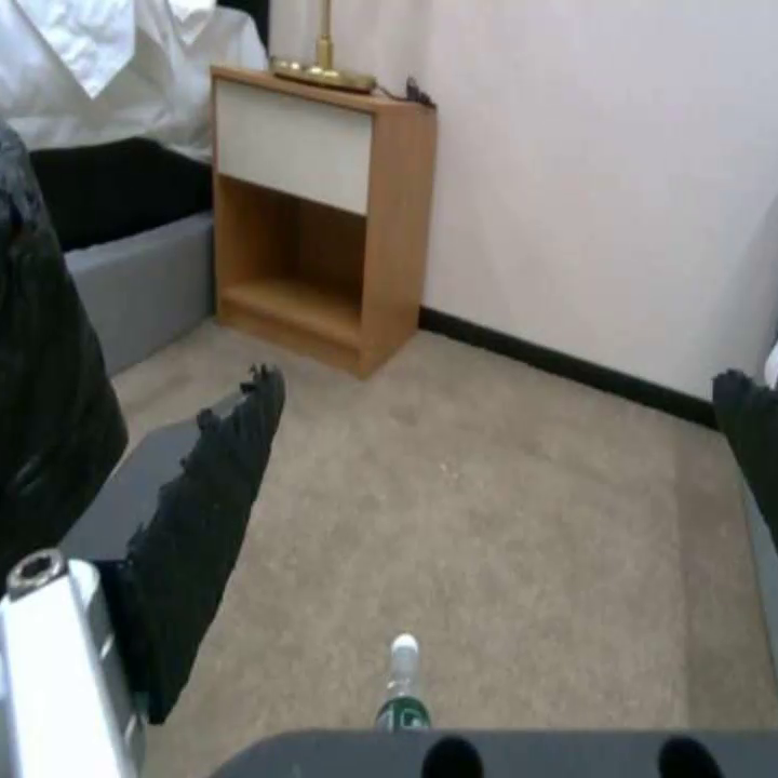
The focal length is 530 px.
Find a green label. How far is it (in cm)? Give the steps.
Position in the image: (405, 706)
Edges: (378, 714), (428, 714)
Apparent size = 428 − 378 = 50 px
True size ≈ 5.0 cm
Depth = focal length × true size ÷ apparent size = 530 × 5.0 ÷ 50 = 53.0 cm
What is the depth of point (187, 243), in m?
1.144
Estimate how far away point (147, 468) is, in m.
0.085
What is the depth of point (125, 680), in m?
0.072
